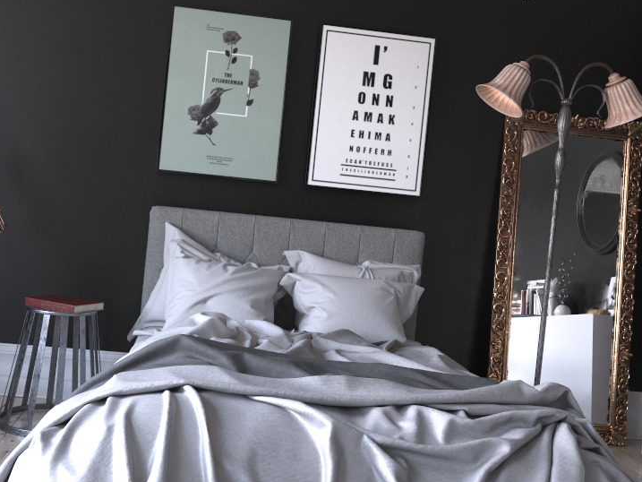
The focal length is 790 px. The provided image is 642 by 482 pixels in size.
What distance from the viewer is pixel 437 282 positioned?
17.8 feet

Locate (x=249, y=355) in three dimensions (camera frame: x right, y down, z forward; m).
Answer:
(-0.28, 0.45, 3.13)

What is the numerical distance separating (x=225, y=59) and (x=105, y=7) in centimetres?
83

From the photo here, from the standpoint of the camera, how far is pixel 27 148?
4.97 m

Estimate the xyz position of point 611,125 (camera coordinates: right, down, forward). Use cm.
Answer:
(174, -69, 483)

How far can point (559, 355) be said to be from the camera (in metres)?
5.41

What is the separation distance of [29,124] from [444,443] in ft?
11.4

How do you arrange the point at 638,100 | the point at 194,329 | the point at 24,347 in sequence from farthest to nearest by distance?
the point at 638,100 → the point at 24,347 → the point at 194,329

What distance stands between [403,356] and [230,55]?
2.29 meters

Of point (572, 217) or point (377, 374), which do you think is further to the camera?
point (572, 217)

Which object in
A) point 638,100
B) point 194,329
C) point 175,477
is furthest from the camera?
point 638,100

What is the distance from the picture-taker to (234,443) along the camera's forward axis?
8.47 feet

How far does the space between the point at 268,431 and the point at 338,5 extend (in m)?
3.39

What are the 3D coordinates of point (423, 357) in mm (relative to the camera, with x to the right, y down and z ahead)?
(523, 590, 4093)

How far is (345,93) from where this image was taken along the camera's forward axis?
17.1ft

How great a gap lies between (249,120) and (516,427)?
2.93 metres

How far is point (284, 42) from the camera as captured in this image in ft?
16.9

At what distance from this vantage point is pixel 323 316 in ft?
14.9

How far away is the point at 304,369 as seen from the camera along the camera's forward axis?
3119 mm

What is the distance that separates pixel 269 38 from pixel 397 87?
2.97 ft

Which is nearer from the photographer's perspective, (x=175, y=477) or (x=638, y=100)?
(x=175, y=477)

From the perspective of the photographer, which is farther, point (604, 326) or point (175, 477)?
point (604, 326)

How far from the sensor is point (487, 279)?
18.0 ft
